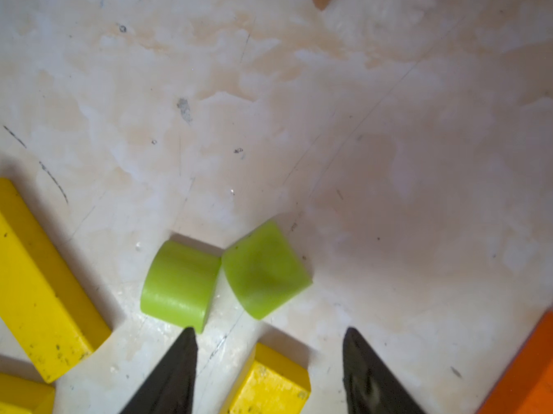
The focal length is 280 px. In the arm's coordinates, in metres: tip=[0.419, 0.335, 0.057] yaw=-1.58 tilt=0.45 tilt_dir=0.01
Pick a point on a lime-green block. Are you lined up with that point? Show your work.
Lime-green block: pixel (266, 273)
Where the gripper would land: (264, 310)
Gap right in the picture ≈ 0.001 m
Gap up in the picture ≈ 0.016 m
Picture right, in the arm's axes = (cos(yaw), sin(yaw)) = (cos(-1.58), sin(-1.58)) = (-0.009, -1.000)
Picture up, in the arm's axes = (-sin(yaw), cos(yaw)) = (1.000, -0.009)
Move = gap right × picture right + gap up × picture up = 0.001 × (-0.009, -1.000) + 0.016 × (1.000, -0.009) = (0.016, -0.001) m
Goal = tip + move = (0.419, 0.335) + (0.016, -0.001) = (0.435, 0.334) m
Distance to move = √(0.016² + (-0.001)²) = 0.016 m
Lined up (within 0.02 m)? 0.016 < 0.02, so yes
